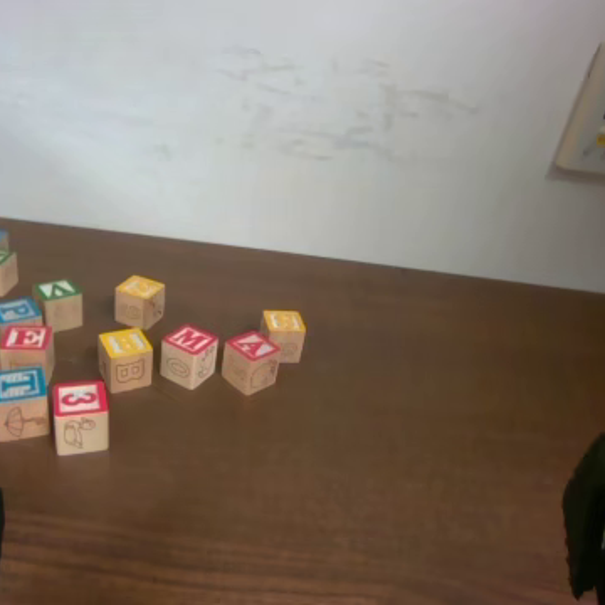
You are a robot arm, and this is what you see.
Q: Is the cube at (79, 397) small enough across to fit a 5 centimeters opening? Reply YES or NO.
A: YES
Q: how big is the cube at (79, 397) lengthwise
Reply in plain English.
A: I make the cube at (79, 397) about 4.2 centimeters.
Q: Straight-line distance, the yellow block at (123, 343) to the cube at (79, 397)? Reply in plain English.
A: About 6.5 centimeters, straight-line.
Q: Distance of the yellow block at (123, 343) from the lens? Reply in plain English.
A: It's 38.2 centimeters away.
